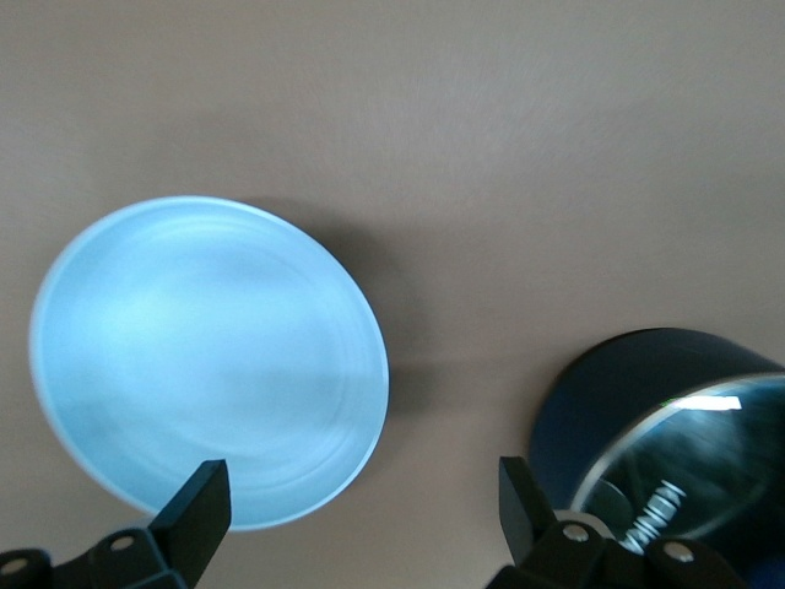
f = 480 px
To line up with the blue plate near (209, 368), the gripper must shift left.
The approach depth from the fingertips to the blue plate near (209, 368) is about 12.2 cm.
